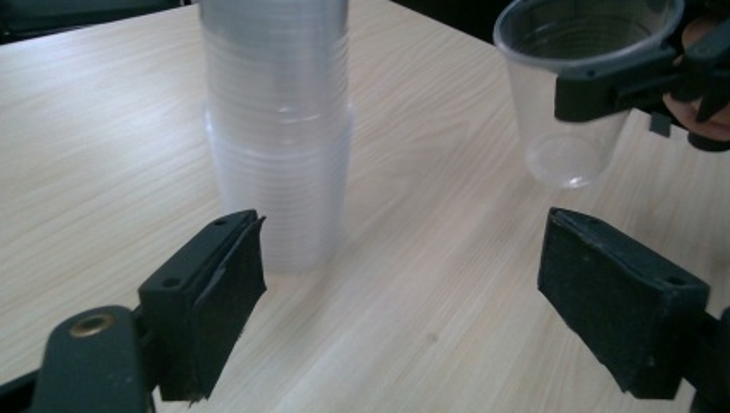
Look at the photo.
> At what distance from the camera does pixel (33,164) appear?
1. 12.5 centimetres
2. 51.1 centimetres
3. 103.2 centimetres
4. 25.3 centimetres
4
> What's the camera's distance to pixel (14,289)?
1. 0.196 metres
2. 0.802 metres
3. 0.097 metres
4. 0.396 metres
1
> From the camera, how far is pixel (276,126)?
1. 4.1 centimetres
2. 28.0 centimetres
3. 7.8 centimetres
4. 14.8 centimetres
4
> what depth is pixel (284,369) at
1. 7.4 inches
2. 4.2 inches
1
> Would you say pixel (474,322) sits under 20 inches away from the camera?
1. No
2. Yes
2
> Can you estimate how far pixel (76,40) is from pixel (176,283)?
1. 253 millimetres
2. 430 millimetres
2
